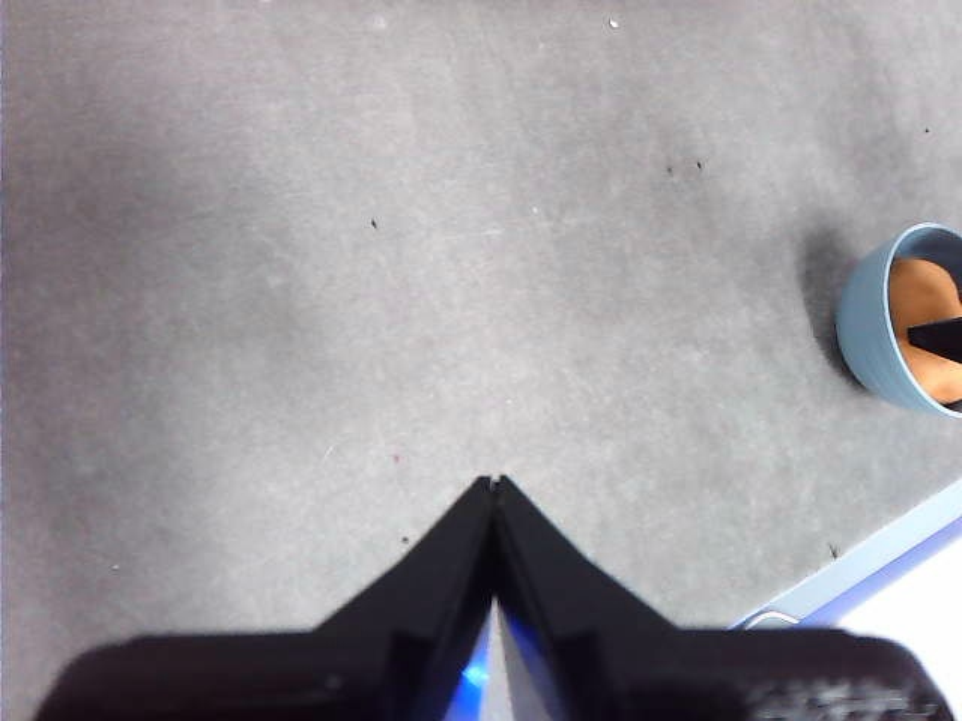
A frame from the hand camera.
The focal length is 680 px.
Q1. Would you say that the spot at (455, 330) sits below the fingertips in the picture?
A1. No

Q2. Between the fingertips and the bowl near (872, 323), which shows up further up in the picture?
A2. The bowl near (872, 323)

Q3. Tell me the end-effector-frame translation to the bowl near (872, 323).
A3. Right by 22.0 centimetres, then down by 4.8 centimetres, then forward by 27.6 centimetres

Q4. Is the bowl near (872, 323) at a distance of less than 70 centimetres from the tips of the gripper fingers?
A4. Yes

